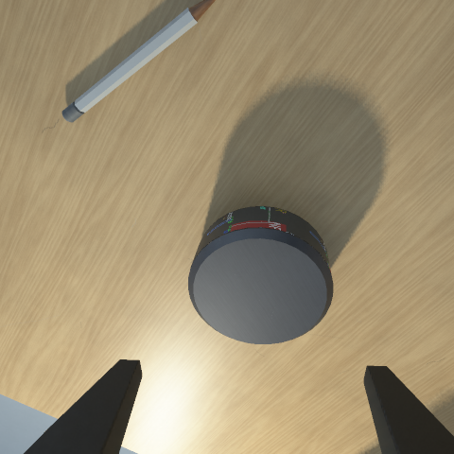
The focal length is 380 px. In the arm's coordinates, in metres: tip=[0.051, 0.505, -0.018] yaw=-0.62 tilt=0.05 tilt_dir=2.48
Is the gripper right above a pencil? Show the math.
Pencil: pixel (136, 60)
Spot straight below the gripper: (263, 246)
Offset right in the image ≈ -0.067 m
Offset up in the image ≈ 0.086 m
Image right, in the arm's axes = (cos(yaw), sin(yaw)) = (cos(-0.62), sin(-0.62)) = (0.814, -0.581)
Image up, in the arm's axes = (-sin(yaw), cos(yaw)) = (0.581, 0.814)
Move = offset right · image right + offset up · image up = -0.067 · (0.814, -0.581) + 0.086 · (0.581, 0.814) = (-0.005, 0.109) m
New position = tip + move = (0.051, 0.505) + (-0.005, 0.109) = (0.046, 0.614) m
Length of the move = √((-0.005)² + 0.109²) = 0.109 m
Lined up (within 0.02 m)? 0.109 ≥ 0.02, so no
